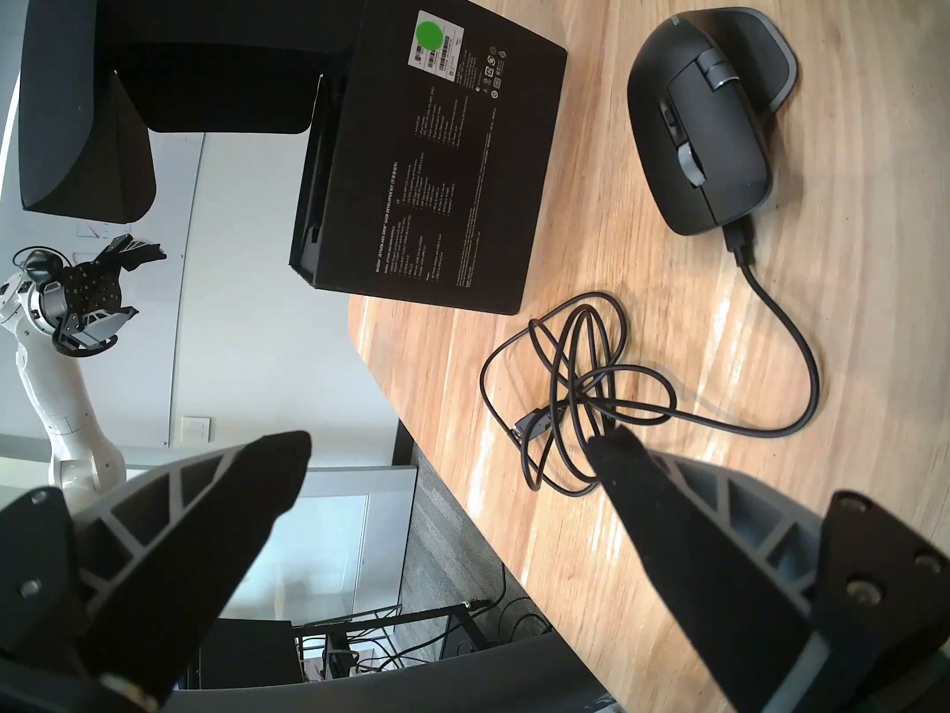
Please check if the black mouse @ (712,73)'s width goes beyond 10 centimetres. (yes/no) No
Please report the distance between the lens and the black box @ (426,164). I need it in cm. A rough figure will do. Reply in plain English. The z-distance from the camera to the black box @ (426,164) is 28 centimetres.
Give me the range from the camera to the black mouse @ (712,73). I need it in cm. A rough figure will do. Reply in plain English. The black mouse @ (712,73) has a depth from the camera of 15 centimetres.
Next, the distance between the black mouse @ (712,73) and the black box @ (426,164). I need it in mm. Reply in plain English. The Euclidean distance from the black mouse @ (712,73) to the black box @ (426,164) measures 172 millimetres.
